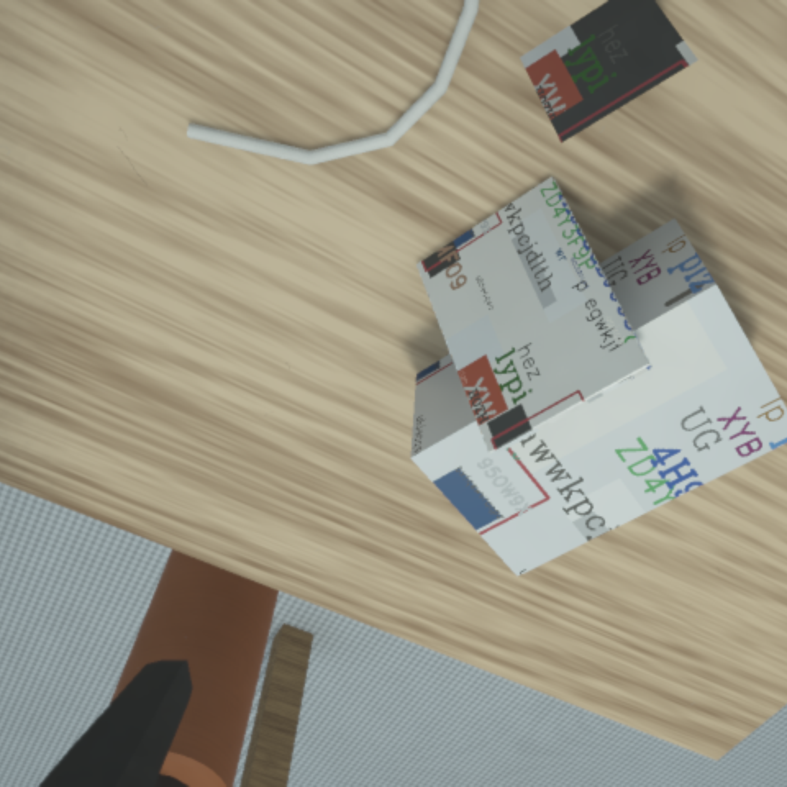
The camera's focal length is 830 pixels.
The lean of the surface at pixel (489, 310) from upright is 33 deg.
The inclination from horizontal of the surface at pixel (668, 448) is 0 deg.
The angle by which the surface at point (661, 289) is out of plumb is 0 deg.
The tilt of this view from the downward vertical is 33 deg.
